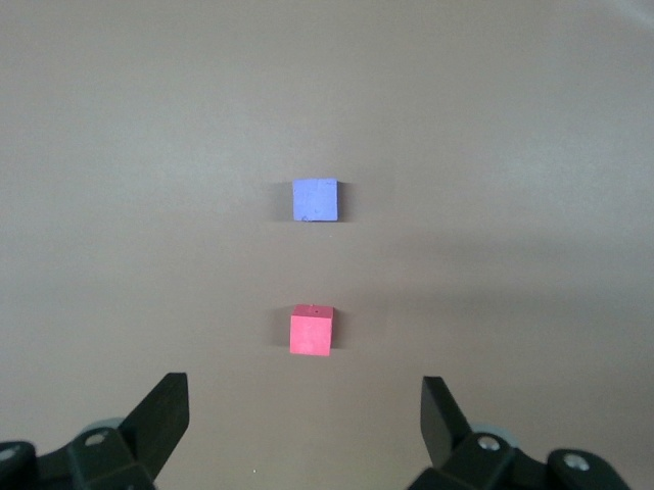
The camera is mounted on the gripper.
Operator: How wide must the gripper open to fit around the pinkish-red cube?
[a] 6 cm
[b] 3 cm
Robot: [a] 6 cm
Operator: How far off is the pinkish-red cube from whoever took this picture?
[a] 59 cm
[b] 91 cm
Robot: [a] 59 cm
